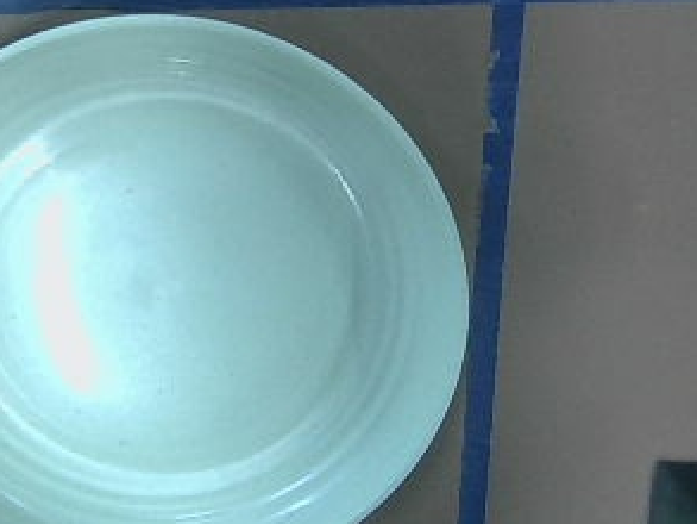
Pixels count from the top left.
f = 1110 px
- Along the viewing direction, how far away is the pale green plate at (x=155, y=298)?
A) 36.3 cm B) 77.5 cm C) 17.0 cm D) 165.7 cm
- A
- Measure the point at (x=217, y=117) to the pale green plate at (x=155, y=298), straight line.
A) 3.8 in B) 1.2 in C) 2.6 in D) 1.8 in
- C
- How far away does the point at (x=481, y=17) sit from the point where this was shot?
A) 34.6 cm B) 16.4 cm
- A
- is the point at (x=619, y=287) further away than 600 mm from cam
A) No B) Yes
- A
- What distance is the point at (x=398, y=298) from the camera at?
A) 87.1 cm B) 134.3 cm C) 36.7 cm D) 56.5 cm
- C
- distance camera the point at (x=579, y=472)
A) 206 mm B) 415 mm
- B
